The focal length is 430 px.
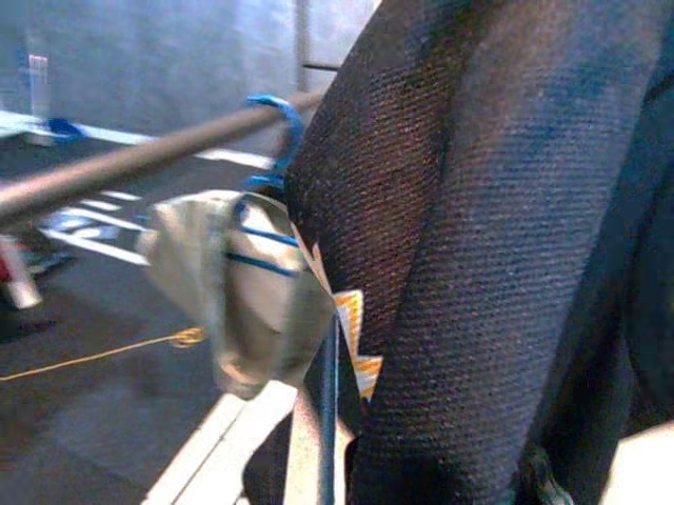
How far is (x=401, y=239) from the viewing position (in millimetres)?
67

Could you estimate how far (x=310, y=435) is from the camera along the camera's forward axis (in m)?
0.065

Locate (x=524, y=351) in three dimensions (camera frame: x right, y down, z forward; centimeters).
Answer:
(2.6, 1.4, 6.0)

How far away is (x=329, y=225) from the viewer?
0.239 ft

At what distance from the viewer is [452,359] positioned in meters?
0.059

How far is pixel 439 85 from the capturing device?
0.067 metres

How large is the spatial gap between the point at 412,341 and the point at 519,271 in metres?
0.018

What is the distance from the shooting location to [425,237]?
0.061 m

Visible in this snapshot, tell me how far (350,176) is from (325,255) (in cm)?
1.4

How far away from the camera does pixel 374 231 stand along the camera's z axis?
0.068m

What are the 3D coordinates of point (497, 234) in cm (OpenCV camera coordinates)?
(2.2, -0.2, 5.9)

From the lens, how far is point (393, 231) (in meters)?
0.068

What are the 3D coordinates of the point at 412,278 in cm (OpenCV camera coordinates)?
(1.0, 0.4, 6.2)

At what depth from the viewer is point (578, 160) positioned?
60mm
